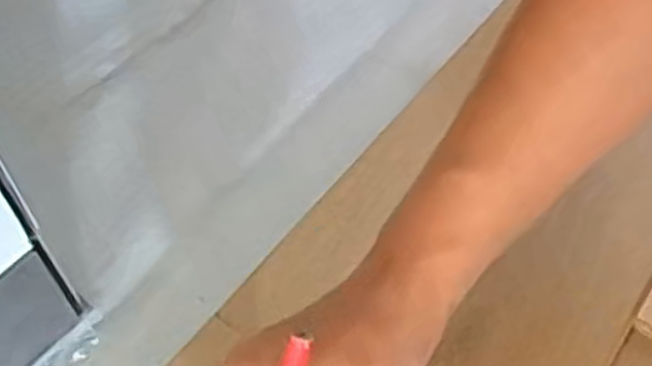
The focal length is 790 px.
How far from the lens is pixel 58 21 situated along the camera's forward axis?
67.2 centimetres

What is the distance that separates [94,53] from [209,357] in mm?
315

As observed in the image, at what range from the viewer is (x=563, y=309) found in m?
0.46

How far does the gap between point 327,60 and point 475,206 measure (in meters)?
0.31

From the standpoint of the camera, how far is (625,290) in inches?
18.14

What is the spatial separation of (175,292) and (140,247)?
4.1 centimetres

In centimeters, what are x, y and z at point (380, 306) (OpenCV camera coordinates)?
(2.4, 5.4, 34.8)

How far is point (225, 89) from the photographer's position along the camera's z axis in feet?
2.06

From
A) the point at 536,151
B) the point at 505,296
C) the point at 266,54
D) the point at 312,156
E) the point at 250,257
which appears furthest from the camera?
the point at 266,54

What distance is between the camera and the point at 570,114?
13.44 inches

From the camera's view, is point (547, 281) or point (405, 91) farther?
point (405, 91)

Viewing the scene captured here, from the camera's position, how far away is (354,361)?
334 millimetres

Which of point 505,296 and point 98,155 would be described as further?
point 98,155

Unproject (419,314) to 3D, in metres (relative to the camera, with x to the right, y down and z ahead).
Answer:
(0.040, 0.057, 0.343)

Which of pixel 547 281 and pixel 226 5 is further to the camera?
pixel 226 5

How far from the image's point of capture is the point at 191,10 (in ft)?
2.24

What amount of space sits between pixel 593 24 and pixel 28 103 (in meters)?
0.45

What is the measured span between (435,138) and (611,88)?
19.9 cm

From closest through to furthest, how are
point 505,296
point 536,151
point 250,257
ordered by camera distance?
point 536,151
point 505,296
point 250,257

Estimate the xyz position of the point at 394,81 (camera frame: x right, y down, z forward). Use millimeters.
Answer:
(54, -80, 621)

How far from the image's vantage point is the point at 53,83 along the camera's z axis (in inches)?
25.06

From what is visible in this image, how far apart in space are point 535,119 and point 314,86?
29.9 centimetres

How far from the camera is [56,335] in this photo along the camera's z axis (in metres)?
0.47
